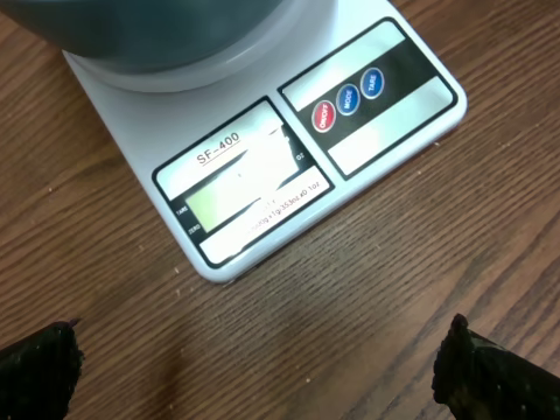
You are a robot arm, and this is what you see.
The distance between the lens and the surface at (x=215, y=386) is 0.17 m.
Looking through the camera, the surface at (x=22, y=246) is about 0.20 m away.
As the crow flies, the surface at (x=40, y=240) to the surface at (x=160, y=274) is 0.07 m.
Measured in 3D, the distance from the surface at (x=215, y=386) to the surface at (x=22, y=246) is 0.13 m.
